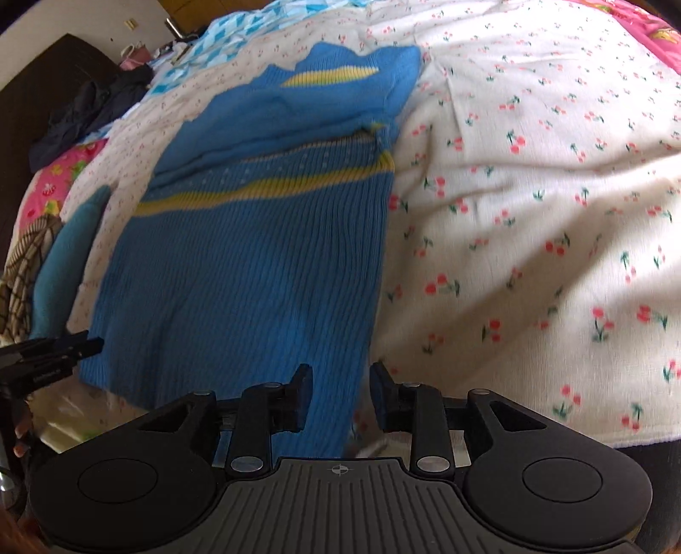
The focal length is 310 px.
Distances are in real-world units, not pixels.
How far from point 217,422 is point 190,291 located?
19.4 centimetres

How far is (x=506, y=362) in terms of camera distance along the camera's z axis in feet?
0.386

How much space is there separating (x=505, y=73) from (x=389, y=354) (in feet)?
0.881

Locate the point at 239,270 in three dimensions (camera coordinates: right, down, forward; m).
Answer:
(-0.077, -0.018, 0.231)

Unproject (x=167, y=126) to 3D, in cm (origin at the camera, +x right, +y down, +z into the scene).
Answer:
(-32.1, -31.0, 46.6)

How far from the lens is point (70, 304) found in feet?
1.157

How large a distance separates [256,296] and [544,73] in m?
0.325

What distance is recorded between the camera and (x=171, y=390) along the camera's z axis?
0.210 m

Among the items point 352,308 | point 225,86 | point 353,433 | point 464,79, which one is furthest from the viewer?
point 225,86

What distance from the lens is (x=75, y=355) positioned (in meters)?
0.244

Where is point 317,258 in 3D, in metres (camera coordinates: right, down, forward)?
(-0.015, -0.024, 0.211)

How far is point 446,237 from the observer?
0.603ft

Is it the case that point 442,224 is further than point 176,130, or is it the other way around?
point 176,130

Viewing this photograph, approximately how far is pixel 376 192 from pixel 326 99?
150mm

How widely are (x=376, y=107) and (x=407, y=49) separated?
97 millimetres

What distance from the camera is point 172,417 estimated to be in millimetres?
71

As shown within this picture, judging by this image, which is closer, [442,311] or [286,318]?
[442,311]

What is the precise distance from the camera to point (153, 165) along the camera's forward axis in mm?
419

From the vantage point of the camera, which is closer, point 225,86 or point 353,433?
point 353,433

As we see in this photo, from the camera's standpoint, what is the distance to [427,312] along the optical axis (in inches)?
6.76

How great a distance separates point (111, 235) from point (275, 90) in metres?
0.313

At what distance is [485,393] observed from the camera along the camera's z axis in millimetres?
84

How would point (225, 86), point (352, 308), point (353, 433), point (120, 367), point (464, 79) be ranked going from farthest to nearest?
point (225, 86) > point (120, 367) > point (464, 79) > point (352, 308) > point (353, 433)
